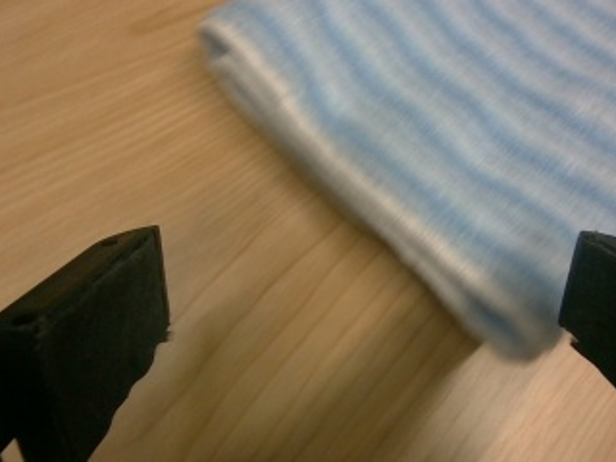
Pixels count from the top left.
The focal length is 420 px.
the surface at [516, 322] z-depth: 115 mm
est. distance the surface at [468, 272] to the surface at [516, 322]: 19 mm
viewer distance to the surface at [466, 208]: 127 mm
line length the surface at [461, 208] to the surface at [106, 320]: 100 mm
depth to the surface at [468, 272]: 118 mm
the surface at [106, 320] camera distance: 69 mm
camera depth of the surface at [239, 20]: 134 mm
